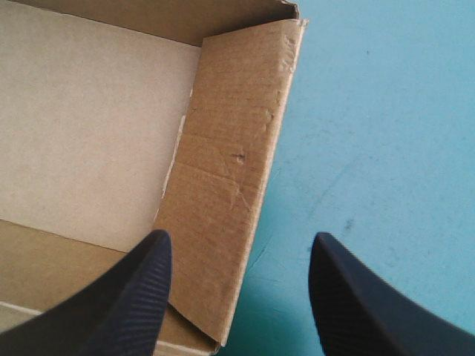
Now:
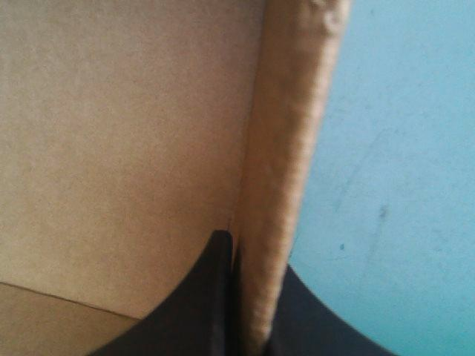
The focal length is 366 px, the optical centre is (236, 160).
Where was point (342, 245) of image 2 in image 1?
[309, 248]
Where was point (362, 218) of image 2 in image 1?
[331, 227]
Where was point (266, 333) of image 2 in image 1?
on the gripper
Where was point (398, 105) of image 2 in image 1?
[376, 135]
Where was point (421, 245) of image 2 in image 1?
[377, 258]
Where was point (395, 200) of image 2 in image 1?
[361, 216]
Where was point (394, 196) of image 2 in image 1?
[361, 212]
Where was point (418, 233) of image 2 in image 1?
[377, 248]
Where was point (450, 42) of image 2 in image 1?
[428, 89]
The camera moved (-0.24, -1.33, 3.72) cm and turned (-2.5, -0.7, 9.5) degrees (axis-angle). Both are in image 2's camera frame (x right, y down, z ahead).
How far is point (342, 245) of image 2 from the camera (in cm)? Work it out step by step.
In image 1: (309, 248)
Lens distortion: small
Without the rotation = (309, 248) rotated by (2.5, 0.7, -9.5) degrees = (325, 218)
Parallax in y = 218 - 245 = -27 px
Pixels from centre = 218 - 160 = 58 px
Depth = (focal length * move down - pixels from centre * move ahead) / parallax = (366 * (-1.33) - 58 * 3.72) / (-27) = (-486.78 - 215.76) / (-27) = -702.54 / (-27) = 26.0 cm
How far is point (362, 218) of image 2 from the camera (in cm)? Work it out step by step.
In image 1: (331, 227)
Lens distortion: small
Without the rotation = (331, 227) rotated by (2.5, 0.7, -9.5) degrees = (344, 194)
Parallax in y = 194 - 218 = -24 px
Pixels from centre = 194 - 160 = 34 px
Depth = (focal length * move down - pixels from centre * move ahead) / parallax = (366 * (-1.33) - 34 * 3.72) / (-24) = (-486.78 - 126.48) / (-24) = -613.26 / (-24) = 25.6 cm
